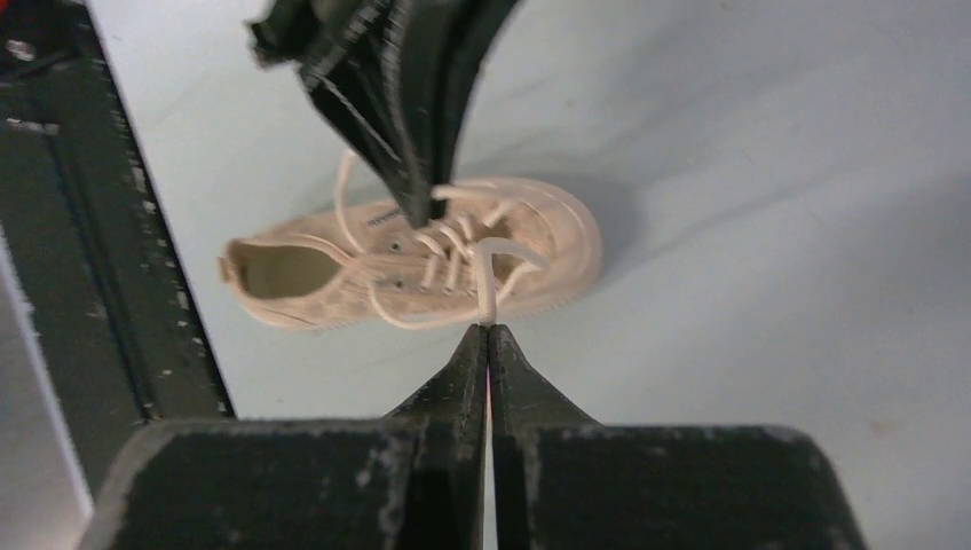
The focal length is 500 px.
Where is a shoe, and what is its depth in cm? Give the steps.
Position in the image: (341, 268)
Opposite edges: (234, 240), (600, 240)
Size in pixels = 600 - 234 = 366 px
Physical size ≈ 22.4 cm
Depth = focal length * physical size / size in pixels = 500 * 22.4 / 366 = 30.6 cm
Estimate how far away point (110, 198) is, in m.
0.383
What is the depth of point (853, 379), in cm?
34.9
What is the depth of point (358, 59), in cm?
18.9
